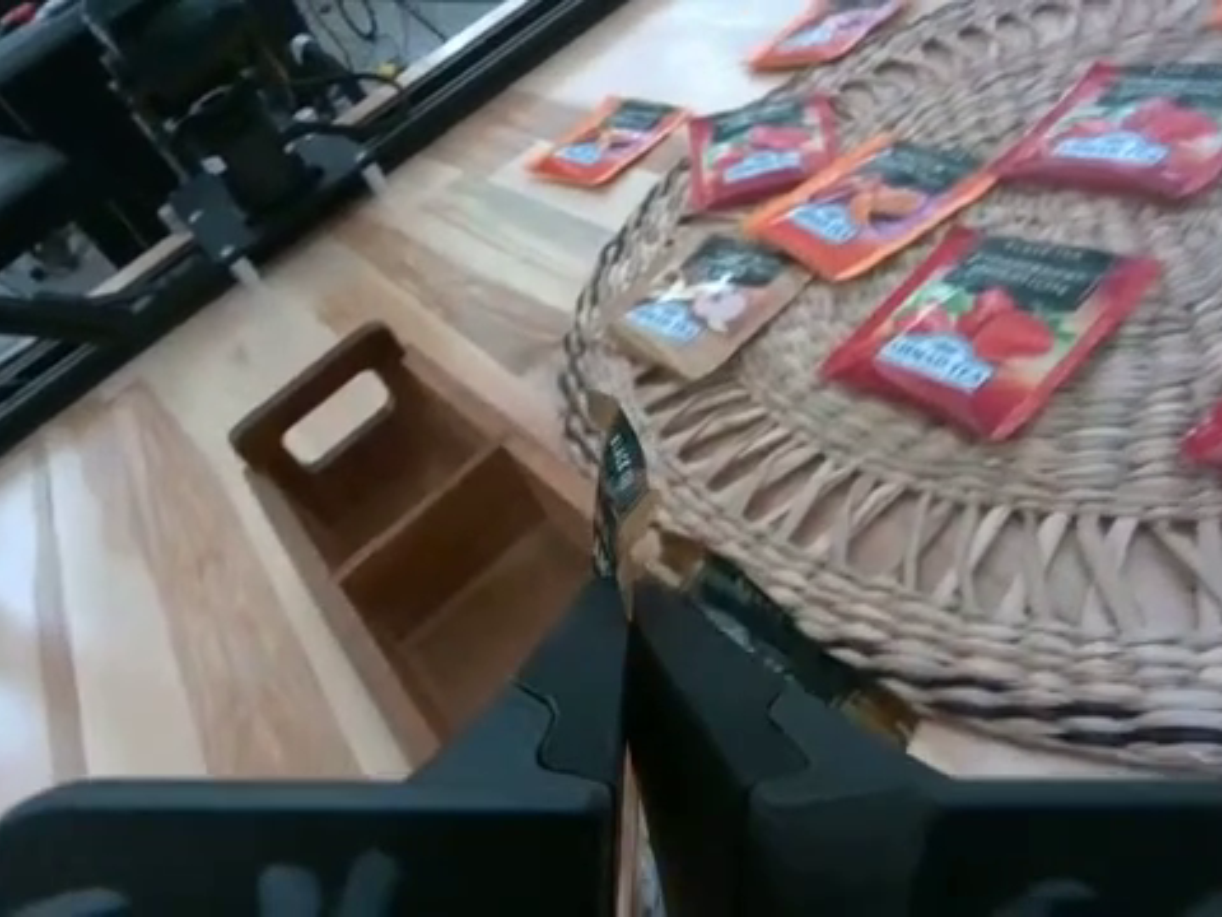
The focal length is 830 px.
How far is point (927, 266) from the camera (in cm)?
27.6
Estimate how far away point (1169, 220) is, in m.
0.252
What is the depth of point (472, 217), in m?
0.467
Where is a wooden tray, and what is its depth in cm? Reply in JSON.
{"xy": [428, 520], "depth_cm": 25.0}
